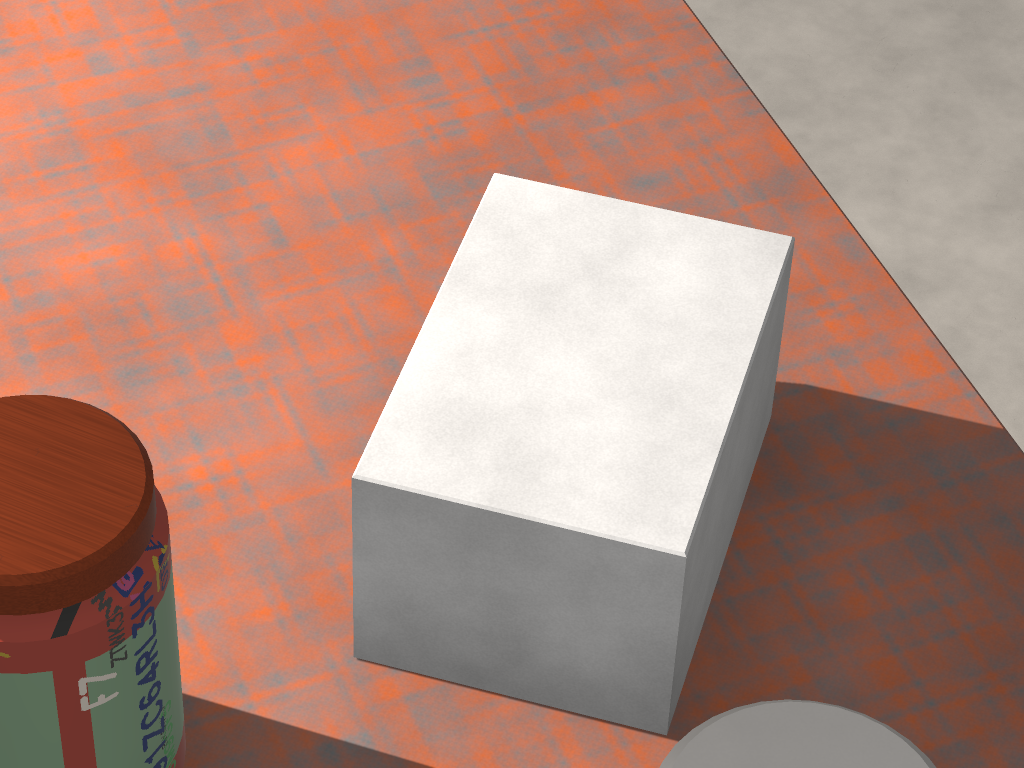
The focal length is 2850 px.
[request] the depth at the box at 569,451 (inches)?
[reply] 31.3 inches
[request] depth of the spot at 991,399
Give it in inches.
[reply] 74.1 inches
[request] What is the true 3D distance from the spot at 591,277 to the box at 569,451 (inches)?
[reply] 2.9 inches
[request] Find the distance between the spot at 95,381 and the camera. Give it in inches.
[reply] 36.3 inches
